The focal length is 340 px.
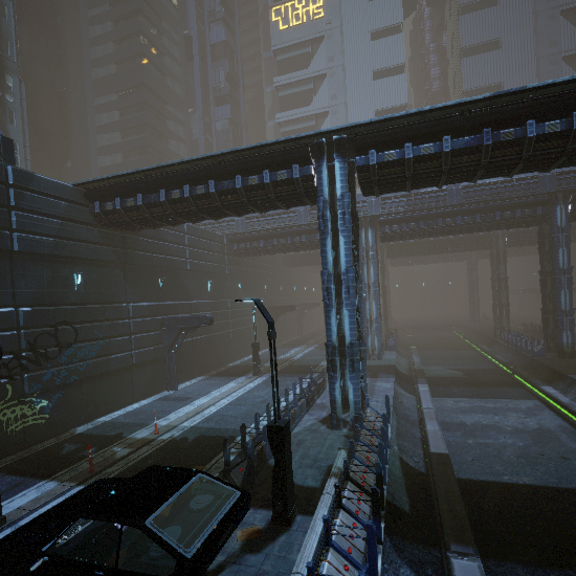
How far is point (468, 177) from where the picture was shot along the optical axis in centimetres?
1398

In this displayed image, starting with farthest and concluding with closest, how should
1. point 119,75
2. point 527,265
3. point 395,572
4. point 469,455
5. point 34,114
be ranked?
point 527,265
point 119,75
point 34,114
point 469,455
point 395,572

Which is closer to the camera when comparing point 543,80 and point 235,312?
point 235,312

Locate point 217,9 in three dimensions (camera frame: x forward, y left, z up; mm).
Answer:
(56007, 11108, 43952)

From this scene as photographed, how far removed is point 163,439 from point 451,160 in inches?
632

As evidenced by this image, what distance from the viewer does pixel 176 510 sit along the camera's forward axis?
5.99 meters

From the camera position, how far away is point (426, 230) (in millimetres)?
26847

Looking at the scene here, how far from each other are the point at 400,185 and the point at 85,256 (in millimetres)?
15738

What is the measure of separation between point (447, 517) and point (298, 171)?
1291 centimetres

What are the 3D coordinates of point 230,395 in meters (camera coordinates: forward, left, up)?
(20.26, 3.46, -6.61)

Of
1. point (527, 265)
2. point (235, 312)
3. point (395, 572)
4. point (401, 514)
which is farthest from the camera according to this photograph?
point (527, 265)

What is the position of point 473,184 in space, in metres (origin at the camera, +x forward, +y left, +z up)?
(25.10, -13.94, 7.64)

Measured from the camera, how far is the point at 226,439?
1049cm

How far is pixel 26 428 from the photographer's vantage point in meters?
14.3

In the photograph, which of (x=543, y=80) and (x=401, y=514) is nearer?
(x=401, y=514)

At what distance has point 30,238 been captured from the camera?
595 inches

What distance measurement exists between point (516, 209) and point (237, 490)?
2731cm

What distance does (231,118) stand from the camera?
5557 cm

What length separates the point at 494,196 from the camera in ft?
80.9

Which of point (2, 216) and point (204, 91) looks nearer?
point (2, 216)

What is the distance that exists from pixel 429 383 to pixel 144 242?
71.2 feet

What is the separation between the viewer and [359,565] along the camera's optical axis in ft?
20.0

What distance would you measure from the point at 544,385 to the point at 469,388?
13.7ft
